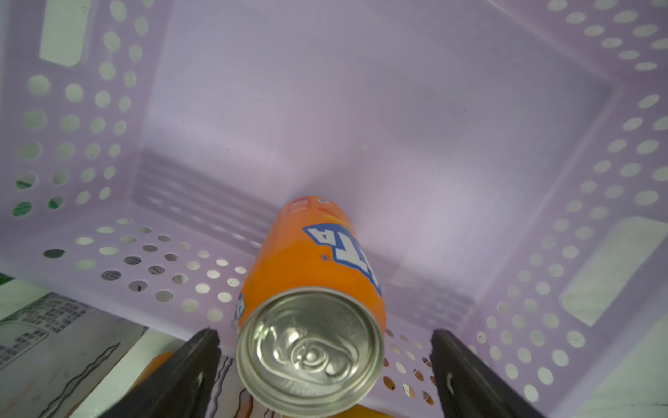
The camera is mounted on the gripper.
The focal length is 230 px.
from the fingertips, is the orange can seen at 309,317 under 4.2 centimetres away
Yes
